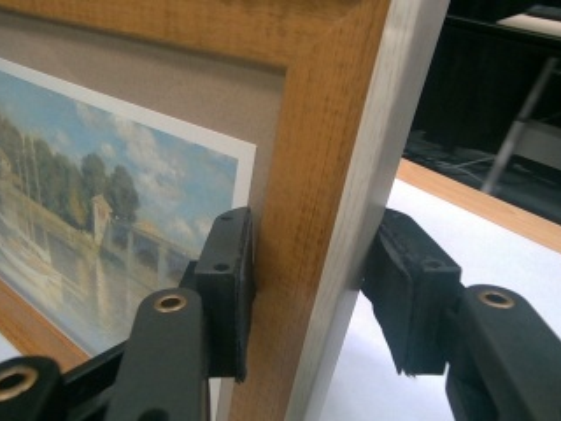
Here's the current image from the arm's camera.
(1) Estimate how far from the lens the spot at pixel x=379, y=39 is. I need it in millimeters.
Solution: About 66 mm.
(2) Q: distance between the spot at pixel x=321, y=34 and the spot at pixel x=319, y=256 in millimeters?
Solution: About 45 mm, straight-line.
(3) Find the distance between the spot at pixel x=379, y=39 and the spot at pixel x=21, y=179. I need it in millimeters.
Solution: It comes to 197 mm.
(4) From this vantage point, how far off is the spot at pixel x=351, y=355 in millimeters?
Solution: Its depth is about 254 mm.
